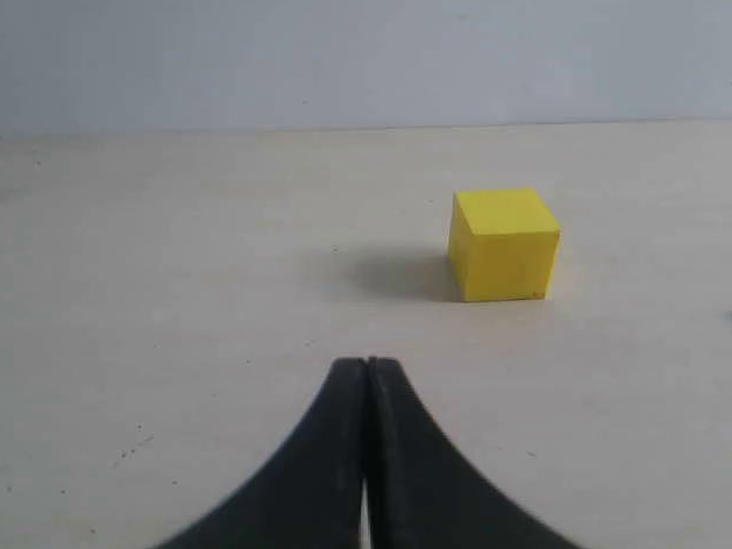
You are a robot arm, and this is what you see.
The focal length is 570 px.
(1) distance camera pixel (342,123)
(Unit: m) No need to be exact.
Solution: 0.67
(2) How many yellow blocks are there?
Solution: Just one
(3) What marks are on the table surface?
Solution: Small dark specks and scratches
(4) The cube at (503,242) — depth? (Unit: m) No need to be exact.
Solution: 0.38
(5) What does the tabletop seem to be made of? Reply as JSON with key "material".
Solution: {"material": "wood"}
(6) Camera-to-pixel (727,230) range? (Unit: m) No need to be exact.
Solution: 0.48
